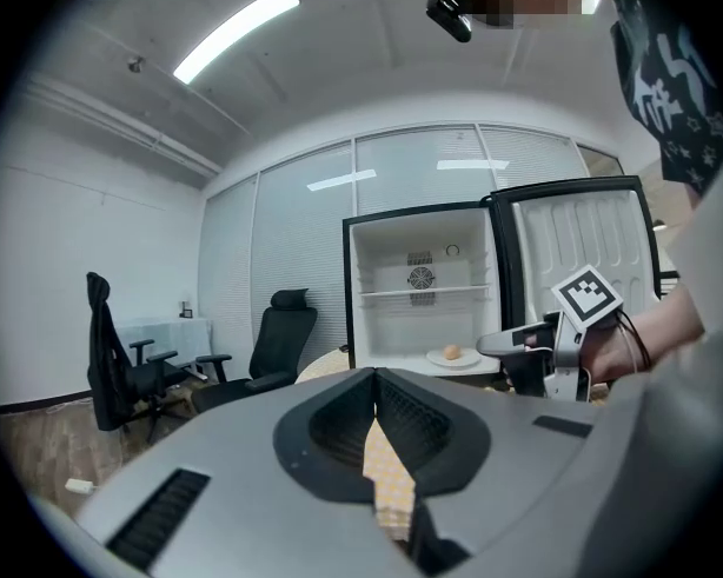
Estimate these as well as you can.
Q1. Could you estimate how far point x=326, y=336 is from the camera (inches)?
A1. About 51.8 inches

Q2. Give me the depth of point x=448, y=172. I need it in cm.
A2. About 109.8 centimeters

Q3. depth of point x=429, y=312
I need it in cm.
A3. About 61.0 centimeters

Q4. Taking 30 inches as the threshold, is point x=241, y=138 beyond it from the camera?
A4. Yes

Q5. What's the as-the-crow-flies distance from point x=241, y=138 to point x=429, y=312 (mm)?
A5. About 3138 millimeters

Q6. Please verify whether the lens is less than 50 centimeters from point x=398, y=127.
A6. No

